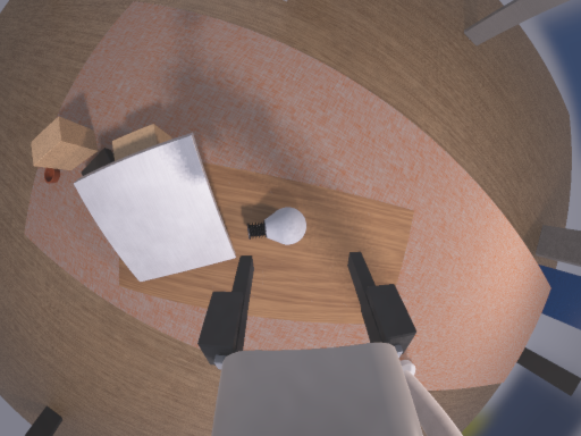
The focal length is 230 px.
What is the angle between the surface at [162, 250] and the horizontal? Approx. 31°.
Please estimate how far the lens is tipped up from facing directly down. Approx. 11°.
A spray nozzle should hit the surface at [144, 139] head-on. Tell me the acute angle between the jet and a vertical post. Approx. 0°.
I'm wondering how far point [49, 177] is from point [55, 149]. Approx. 14.7 centimeters.
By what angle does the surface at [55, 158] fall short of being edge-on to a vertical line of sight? Approx. 0°.
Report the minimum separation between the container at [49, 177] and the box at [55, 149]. Approx. 3.1 centimeters.
